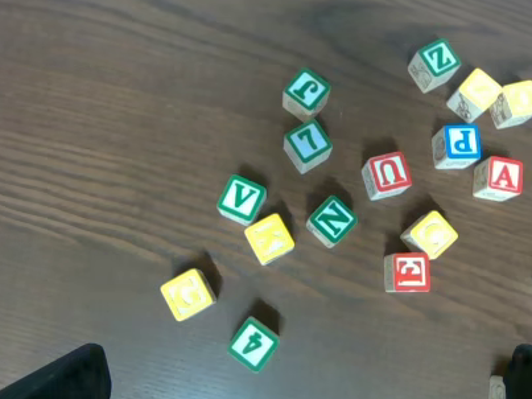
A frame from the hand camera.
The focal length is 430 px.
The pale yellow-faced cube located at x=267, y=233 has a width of 3.1 cm.
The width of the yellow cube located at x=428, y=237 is 3.4 cm.
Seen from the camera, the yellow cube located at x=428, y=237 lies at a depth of 34.5 cm.
